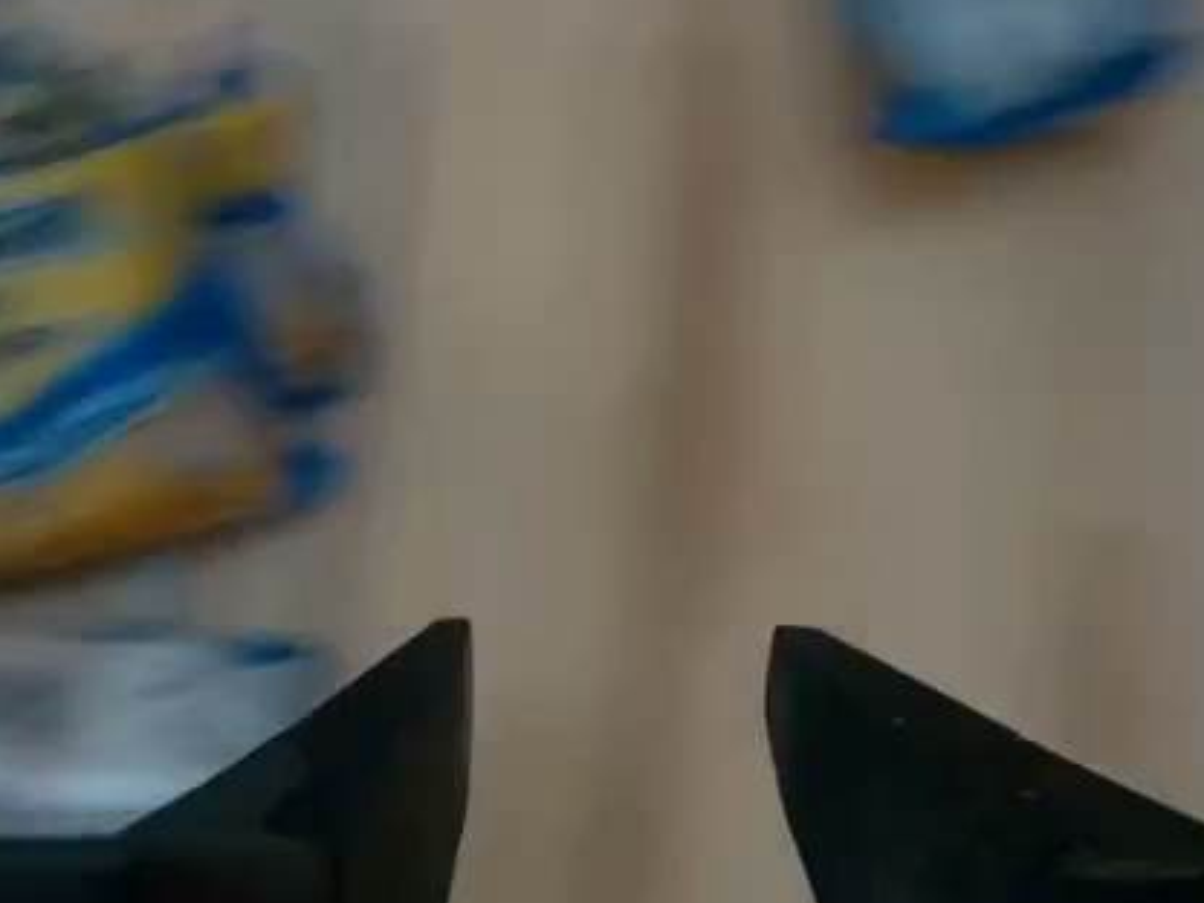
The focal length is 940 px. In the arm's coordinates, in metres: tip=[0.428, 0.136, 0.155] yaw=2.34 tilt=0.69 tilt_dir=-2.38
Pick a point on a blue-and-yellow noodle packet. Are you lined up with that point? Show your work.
Blue-and-yellow noodle packet: pixel (1017, 53)
Where the gripper would land if it went straight down: (584, 766)
Offset right in the image ~ 0.139 m
Offset up in the image ~ 0.217 m
Image right, in the arm's axes = (cos(yaw), sin(yaw)) = (cos(2.34), sin(2.34)) = (-0.696, 0.718)
Image up, in the arm's axes = (-sin(yaw), cos(yaw)) = (-0.718, -0.696)
Move = offset right * image right + offset up * image up = 0.139 * (-0.696, 0.718) + 0.217 * (-0.718, -0.696) = (-0.253, -0.051) m
Target = tip + move = (0.428, 0.136) + (-0.253, -0.051) = (0.175, 0.085) m
Distance to move = sqrt((-0.253)**2 + (-0.051)**2) = 0.258 m
Lined up (within 0.02 m)? 0.258 >= 0.02, so no
